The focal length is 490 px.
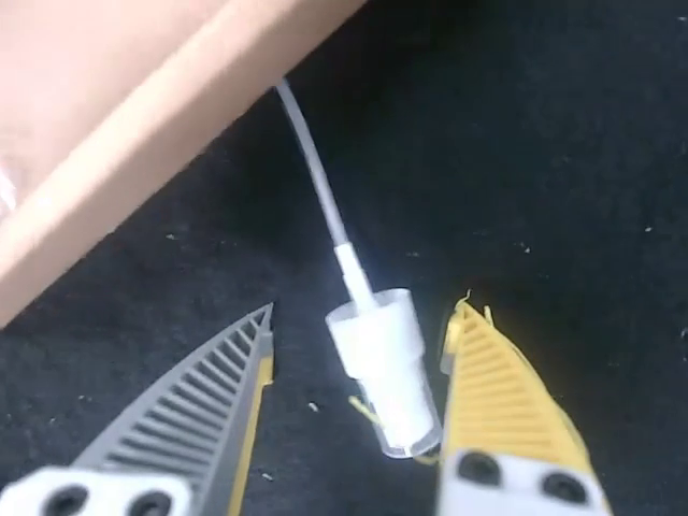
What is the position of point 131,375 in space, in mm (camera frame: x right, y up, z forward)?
(-61, -38, 151)

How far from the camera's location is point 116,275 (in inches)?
5.75

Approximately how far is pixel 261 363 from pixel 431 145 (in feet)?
0.242

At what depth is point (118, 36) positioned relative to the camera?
134 millimetres

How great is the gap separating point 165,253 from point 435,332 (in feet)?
0.273

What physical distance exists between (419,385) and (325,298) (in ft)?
0.130

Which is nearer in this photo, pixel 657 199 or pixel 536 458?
pixel 536 458

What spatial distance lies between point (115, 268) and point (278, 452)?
0.248 feet

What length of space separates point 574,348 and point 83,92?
0.520 ft

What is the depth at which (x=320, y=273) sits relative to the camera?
0.472 ft

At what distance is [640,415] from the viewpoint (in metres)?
0.149

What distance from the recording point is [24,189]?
142 mm

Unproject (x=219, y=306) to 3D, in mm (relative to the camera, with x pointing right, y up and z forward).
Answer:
(-33, -16, 146)

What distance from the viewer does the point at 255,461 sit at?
15.5 centimetres

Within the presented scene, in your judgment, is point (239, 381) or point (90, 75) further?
point (90, 75)

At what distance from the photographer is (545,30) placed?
5.11 inches

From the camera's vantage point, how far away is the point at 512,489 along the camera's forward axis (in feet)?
0.242

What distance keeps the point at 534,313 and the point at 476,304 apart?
1.7cm

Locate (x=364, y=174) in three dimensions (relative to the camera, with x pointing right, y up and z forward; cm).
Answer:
(0.9, 2.2, 13.7)

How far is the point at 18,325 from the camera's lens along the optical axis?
150mm
